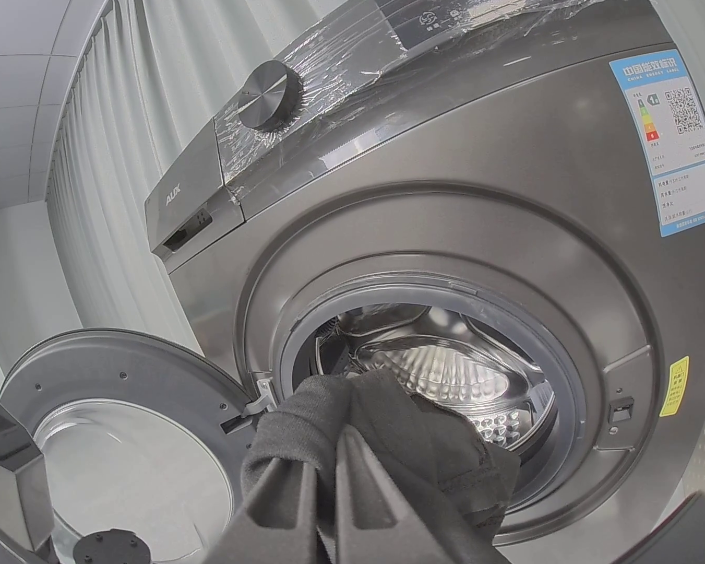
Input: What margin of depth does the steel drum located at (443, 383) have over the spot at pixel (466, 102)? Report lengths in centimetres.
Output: Approximately 41.0 centimetres.
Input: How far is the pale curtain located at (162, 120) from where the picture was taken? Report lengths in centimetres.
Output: Approximately 92.4 centimetres.
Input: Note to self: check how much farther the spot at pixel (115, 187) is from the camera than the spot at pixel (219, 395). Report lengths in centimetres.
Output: Approximately 94.7 centimetres.
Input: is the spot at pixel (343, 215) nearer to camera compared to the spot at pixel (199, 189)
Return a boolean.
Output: True
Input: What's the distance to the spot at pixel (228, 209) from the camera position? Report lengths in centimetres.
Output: Approximately 24.6 centimetres.
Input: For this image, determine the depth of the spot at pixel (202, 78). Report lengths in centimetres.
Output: Approximately 79.3 centimetres.
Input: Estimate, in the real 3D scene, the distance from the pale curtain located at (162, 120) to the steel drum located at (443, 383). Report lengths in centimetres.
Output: Approximately 145.1 centimetres.
